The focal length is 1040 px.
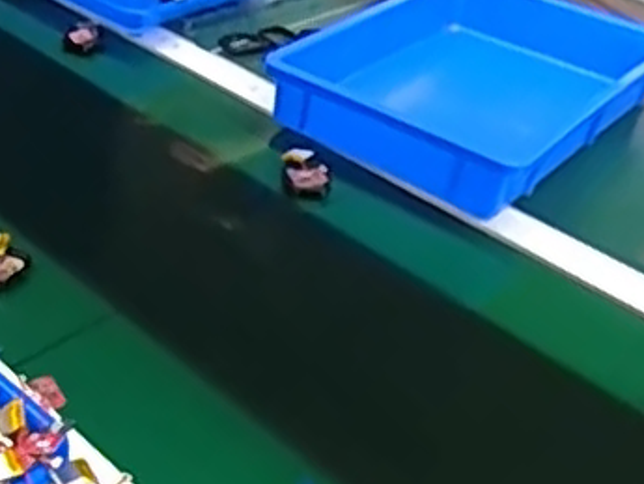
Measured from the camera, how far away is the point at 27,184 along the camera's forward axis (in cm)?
169.5

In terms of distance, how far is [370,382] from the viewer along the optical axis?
4.948 ft

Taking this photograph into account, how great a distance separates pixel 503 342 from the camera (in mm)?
1429

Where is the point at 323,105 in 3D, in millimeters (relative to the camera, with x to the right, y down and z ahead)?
(-1, -115, 899)

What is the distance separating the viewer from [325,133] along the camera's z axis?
91.5cm

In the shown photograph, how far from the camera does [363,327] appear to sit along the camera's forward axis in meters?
1.516

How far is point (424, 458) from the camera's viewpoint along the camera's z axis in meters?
1.464

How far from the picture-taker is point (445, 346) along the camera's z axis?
57.69 inches

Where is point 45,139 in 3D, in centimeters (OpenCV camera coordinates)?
(-44.7, -16.7, 164.5)

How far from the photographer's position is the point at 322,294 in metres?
1.531

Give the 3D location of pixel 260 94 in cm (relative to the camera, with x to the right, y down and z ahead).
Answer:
(-6.4, -14.8, 105.6)

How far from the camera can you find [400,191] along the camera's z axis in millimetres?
885
